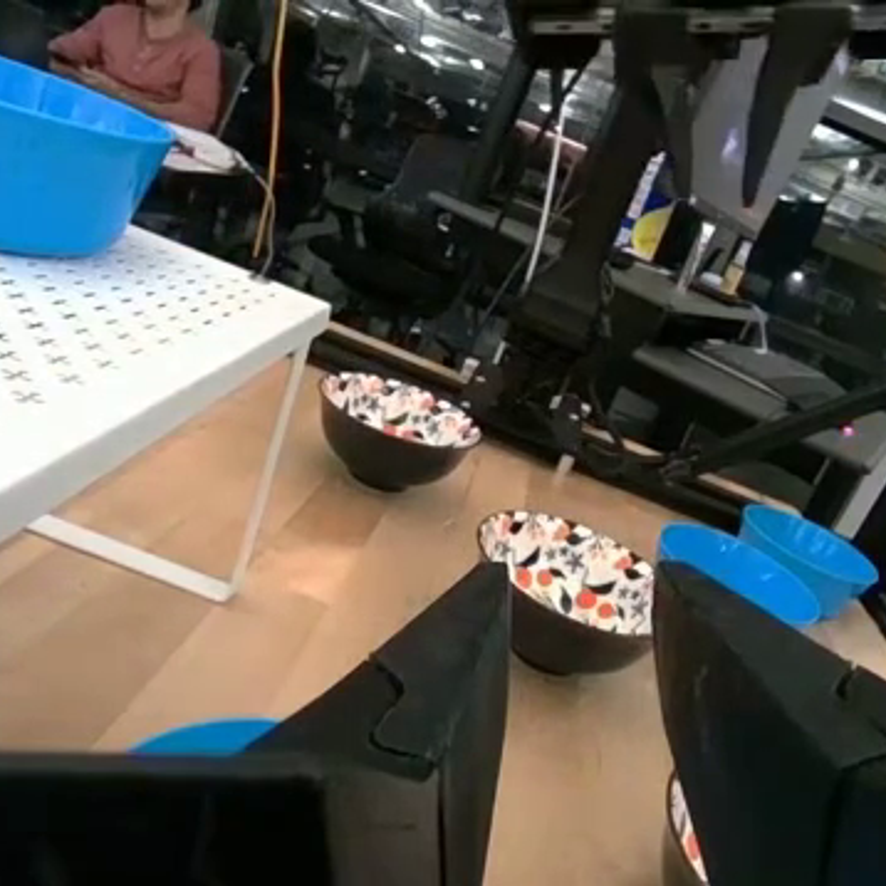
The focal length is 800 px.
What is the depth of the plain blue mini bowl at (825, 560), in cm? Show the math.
True size ≈ 11.4 cm
Edges: (759, 505), (855, 598)
Size in pixels = √((855 − 759)² + (598 − 505)²) = 134 px
Distance from the camera = focal length × true size / size in pixels = 800 × 11.4 / 134 = 68.1 cm
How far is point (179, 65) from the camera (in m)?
2.334
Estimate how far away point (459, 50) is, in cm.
297.7
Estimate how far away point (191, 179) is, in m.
2.159
